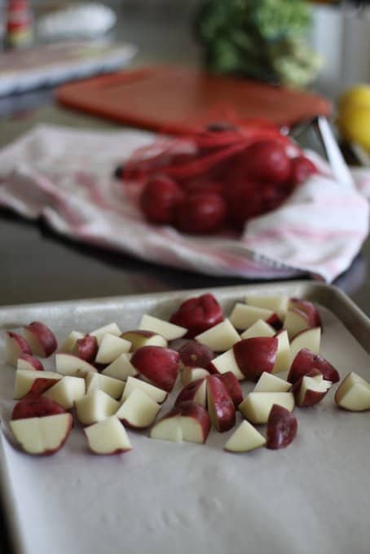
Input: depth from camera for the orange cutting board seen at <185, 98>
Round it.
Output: Maybe 1.9 m.
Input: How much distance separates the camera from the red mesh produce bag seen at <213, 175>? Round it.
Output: The depth is 1.4 m.
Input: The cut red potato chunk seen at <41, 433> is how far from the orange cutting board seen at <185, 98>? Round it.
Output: Close to 1.0 m.
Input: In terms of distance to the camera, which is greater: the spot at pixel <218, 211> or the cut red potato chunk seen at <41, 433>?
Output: I think the spot at pixel <218, 211>.
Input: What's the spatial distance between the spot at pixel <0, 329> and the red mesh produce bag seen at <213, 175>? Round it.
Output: ~0.3 m
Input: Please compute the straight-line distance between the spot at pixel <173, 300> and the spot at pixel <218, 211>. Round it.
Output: That's roughly 0.2 m.
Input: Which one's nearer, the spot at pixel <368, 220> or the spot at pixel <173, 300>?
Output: The spot at pixel <173, 300> sits closer.
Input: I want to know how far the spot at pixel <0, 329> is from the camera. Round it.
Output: About 1.1 m.
